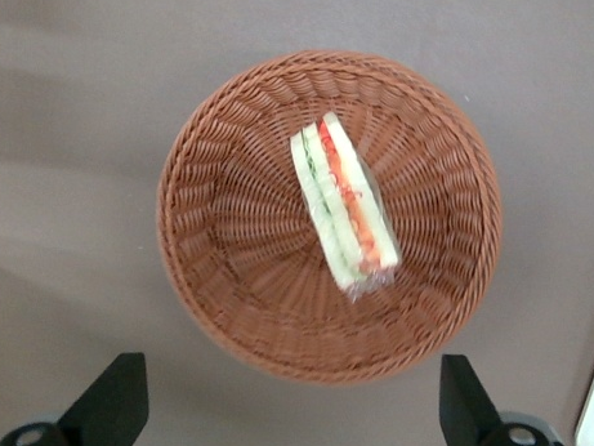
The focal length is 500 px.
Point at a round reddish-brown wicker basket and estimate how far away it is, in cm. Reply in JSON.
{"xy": [249, 272], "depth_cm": 48.1}
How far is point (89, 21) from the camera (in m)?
0.450
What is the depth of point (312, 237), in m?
0.462
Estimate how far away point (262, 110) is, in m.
0.439
